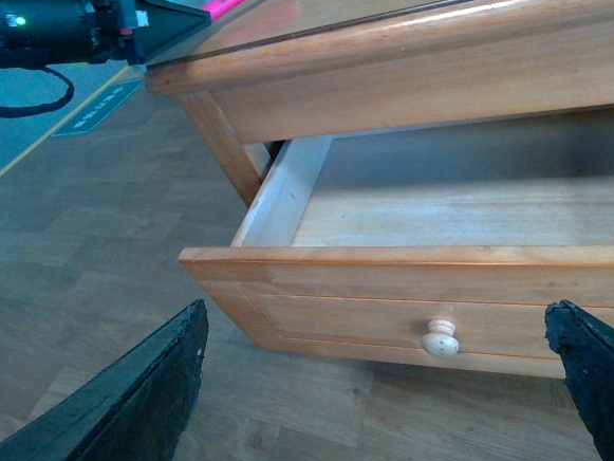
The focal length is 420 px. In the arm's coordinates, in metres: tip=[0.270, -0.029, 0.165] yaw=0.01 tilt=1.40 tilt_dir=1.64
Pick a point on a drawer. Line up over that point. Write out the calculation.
Drawer: at (423, 296)
Where the gripper would land: below the image
Gap right in the image: about 0.003 m
Gap up in the image: about 0.107 m
Image right, in the arm's axes = (cos(yaw), sin(yaw)) = (cos(0.01), sin(0.01)) = (1.000, 0.010)
Image up, in the arm's axes = (-sin(yaw), cos(yaw)) = (-0.010, 1.000)
Move = gap right * image right + gap up * image up = 0.003 * (1.000, 0.010) + 0.107 * (-0.010, 1.000) = (0.002, 0.107) m
Goal = tip + move = (0.270, -0.029) + (0.002, 0.107) = (0.272, 0.078) m
Distance to move = sqrt(0.002^2 + 0.107^2) = 0.107 m
Lined up to begin with (within 0.02 m)? 0.107 >= 0.02, so no
